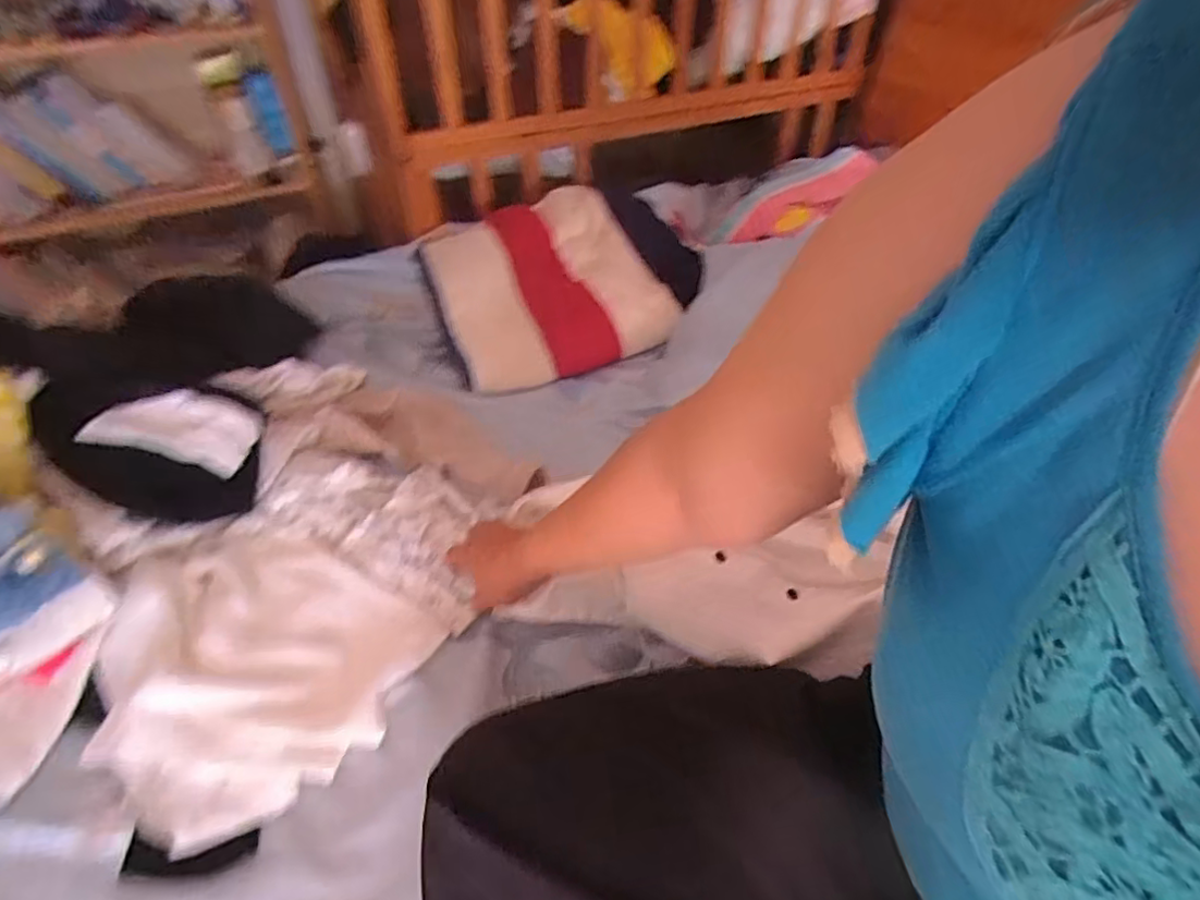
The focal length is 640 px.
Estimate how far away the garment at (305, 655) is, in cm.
62.0
